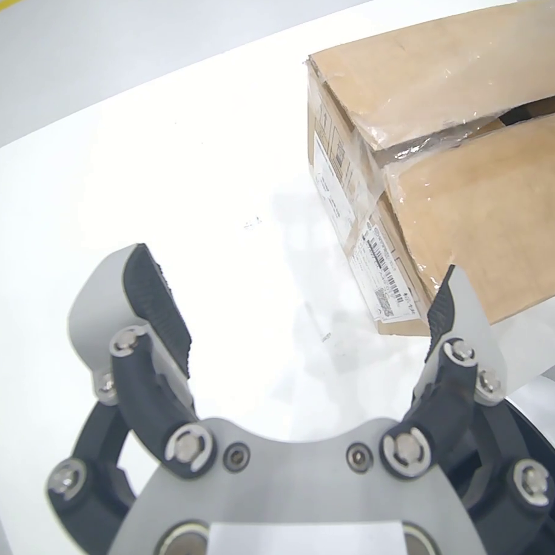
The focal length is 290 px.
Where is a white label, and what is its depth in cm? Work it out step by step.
Location: (386, 293)
Edges: (360, 234), (399, 321)
Size in the image = sqrt((399 - 360)**2 + (321 - 234)**2) = 95 px
Physical size ~ 8.4 cm
Depth = focal length * physical size / size in the image = 290 * 8.4 / 95 = 25.6 cm
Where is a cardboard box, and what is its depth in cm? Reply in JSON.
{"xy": [405, 107], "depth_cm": 21.6}
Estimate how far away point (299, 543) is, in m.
0.045
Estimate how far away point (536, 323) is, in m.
0.335
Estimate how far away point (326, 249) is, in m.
0.363
